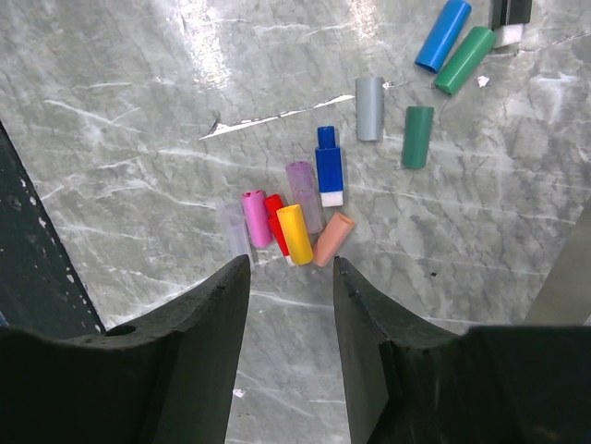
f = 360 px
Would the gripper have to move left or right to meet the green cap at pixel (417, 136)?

Going by the photo, right.

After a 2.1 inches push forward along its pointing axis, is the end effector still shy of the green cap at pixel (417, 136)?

yes

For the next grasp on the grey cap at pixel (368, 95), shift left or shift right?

Right, as far as I can tell.

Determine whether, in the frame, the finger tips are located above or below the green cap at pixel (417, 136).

In the frame, the finger tips are below the green cap at pixel (417, 136).

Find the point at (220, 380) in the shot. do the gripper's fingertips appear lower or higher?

The gripper's fingertips are higher in the shot.

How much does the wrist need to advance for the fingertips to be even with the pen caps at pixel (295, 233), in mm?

Approximately 35 millimetres.

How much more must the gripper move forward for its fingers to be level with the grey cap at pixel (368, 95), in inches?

3 inches from the fingertips.

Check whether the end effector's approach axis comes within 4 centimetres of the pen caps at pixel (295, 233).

yes

